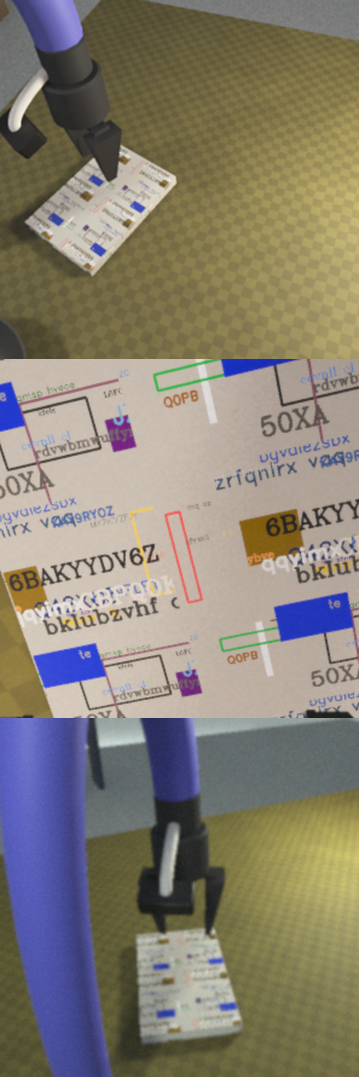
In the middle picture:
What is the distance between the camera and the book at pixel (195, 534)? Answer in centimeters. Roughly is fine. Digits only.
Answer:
20
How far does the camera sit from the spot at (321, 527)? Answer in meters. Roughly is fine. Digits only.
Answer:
0.19
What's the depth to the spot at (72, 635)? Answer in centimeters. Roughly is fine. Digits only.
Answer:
21
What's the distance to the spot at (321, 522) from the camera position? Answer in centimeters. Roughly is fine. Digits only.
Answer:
19
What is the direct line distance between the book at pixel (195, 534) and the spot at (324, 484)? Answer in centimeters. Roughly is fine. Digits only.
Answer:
5
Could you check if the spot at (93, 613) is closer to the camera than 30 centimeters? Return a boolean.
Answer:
true
